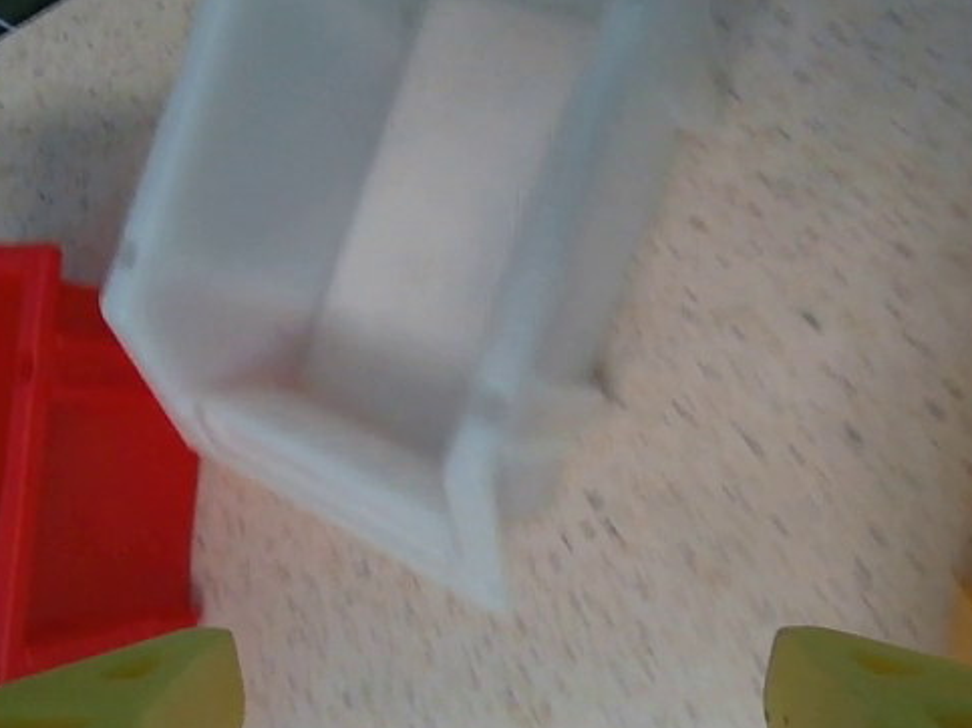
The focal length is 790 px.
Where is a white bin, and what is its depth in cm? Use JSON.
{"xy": [403, 179], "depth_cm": 26.5}
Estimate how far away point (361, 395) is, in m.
0.266
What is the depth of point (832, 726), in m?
0.077
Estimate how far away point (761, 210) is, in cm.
21.7
